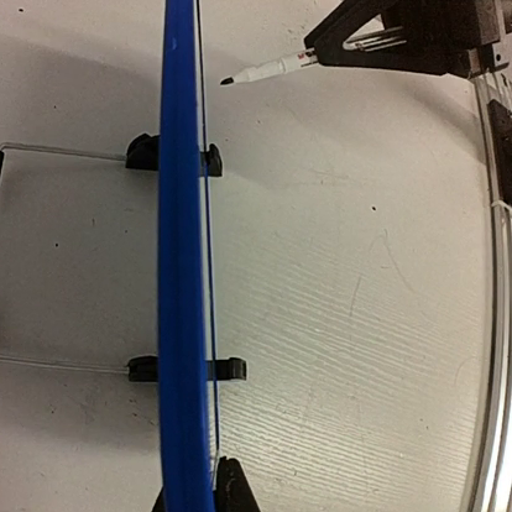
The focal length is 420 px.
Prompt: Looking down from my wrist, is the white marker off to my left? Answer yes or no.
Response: no

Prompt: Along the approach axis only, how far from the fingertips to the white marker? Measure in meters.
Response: 0.175

